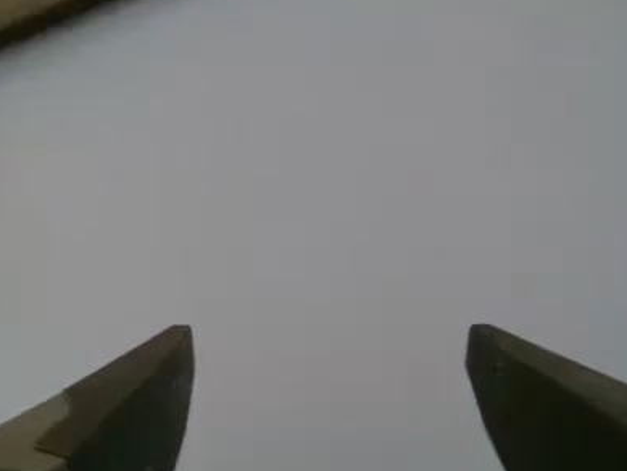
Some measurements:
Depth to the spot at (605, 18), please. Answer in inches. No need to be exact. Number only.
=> 12
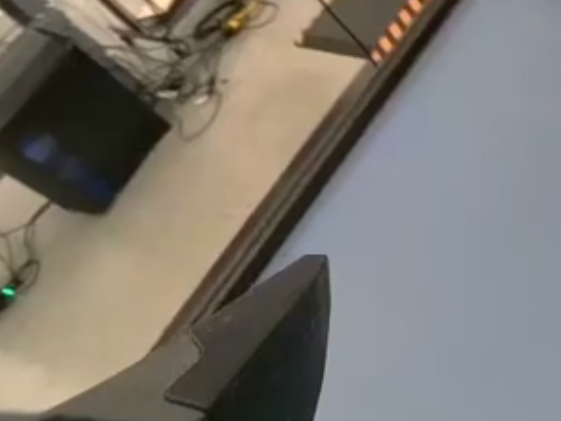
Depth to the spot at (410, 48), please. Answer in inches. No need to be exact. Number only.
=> 23
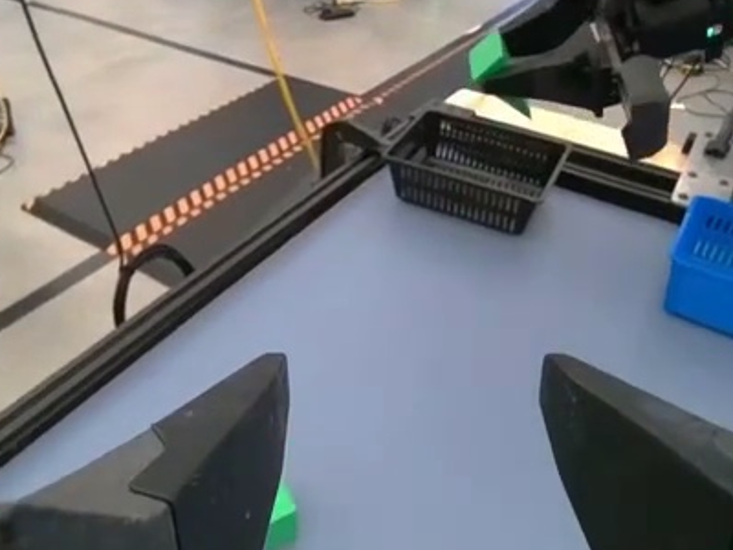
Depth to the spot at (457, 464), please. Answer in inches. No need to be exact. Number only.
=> 14
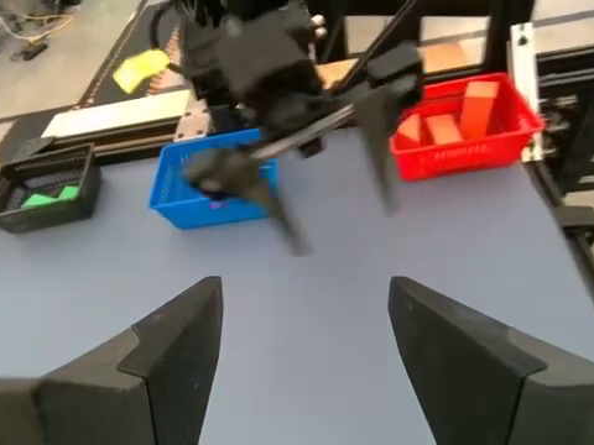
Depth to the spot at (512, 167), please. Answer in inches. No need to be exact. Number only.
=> 18
